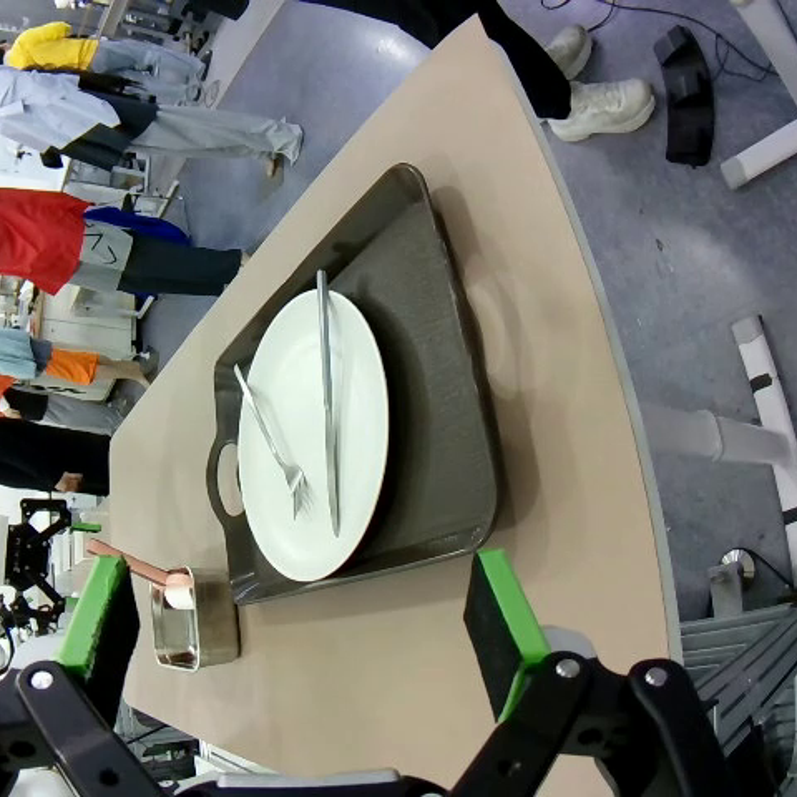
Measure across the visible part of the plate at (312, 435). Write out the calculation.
Real size ≈ 25.4 cm
Opposite edges: (310, 291), (315, 580)
Size in pixels = √((315 - 310)² + (580 - 291)²) = 289 px
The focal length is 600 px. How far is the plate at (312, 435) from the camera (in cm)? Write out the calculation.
Depth = focal length × real size / size in pixels = 600 × 25.4 / 289 = 52.7 cm
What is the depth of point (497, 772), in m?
0.073
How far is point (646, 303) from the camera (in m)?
1.072
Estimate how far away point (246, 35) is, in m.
3.103
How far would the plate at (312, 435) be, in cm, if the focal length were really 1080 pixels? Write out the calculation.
Depth = focal length × real size / size in pixels = 1080 × 25.4 / 289 = 94.9 cm
